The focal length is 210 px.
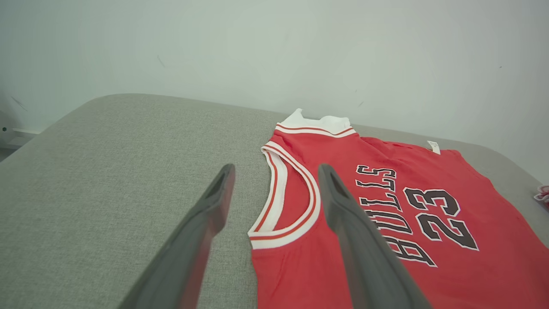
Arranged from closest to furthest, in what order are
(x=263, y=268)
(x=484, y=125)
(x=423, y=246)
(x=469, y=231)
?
(x=263, y=268)
(x=423, y=246)
(x=469, y=231)
(x=484, y=125)

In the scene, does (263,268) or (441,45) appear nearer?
(263,268)

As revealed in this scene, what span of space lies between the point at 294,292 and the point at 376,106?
0.607 meters

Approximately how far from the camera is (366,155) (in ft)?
1.145

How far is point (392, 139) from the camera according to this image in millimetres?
457

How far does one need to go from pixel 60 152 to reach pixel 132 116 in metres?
0.115

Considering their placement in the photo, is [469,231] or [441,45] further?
[441,45]

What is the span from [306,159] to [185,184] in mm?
165

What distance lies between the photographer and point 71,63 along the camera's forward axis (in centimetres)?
55.1

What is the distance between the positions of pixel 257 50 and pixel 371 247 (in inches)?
21.93

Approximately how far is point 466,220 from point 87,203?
467 mm

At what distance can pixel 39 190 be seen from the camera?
0.217m

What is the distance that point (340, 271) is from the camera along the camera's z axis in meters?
0.197

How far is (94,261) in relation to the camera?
0.174 metres

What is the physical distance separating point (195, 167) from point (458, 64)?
2.428 ft

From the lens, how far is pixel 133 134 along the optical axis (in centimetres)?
31.3

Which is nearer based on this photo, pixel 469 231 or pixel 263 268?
pixel 263 268

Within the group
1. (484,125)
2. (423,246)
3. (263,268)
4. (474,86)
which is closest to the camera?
(263,268)

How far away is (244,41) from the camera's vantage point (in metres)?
0.526

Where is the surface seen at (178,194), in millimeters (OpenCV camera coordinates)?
(-106, 52, 236)

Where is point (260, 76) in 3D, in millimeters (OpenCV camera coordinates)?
(-33, -197, 578)

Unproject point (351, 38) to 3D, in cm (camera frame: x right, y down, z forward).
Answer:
(20.2, -27.7, 52.7)

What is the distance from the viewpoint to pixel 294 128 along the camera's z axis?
0.359m
